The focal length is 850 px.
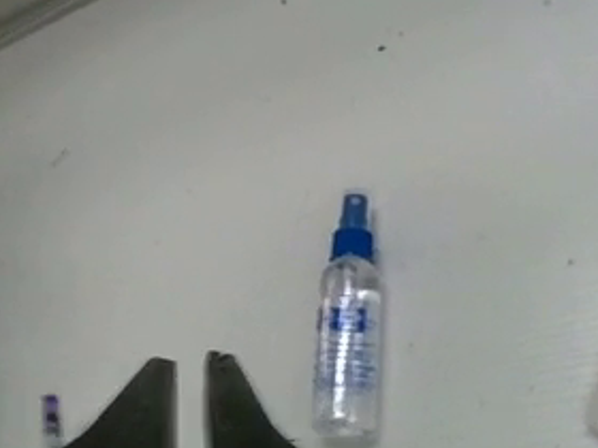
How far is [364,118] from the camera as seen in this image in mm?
509

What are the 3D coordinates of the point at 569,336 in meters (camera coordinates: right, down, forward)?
(0.125, 0.053, 0.404)

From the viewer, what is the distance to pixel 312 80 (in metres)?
0.540

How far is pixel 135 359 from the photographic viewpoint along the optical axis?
51.8 cm

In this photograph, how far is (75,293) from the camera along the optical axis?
56.5 centimetres

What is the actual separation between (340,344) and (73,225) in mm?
248

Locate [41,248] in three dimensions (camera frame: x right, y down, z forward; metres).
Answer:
(-0.187, 0.018, 0.599)

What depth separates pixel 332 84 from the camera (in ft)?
1.742

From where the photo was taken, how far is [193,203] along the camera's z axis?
0.546m

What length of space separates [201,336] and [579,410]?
0.218 m

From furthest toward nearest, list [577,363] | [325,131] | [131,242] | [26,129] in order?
[26,129]
[131,242]
[325,131]
[577,363]

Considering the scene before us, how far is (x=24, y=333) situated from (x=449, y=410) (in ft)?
1.013

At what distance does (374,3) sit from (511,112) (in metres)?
0.128

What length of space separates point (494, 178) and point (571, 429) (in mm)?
137

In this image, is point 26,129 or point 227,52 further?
point 26,129

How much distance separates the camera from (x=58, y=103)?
65.6cm

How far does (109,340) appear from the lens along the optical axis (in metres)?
0.535

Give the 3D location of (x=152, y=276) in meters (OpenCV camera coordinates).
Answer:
(-0.095, 0.034, 0.538)

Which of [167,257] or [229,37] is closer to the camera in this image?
[167,257]

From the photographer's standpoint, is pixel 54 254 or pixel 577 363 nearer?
pixel 577 363

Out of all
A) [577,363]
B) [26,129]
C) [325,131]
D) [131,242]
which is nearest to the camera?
[577,363]

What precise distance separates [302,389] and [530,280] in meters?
0.131

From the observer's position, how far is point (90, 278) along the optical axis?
564 millimetres
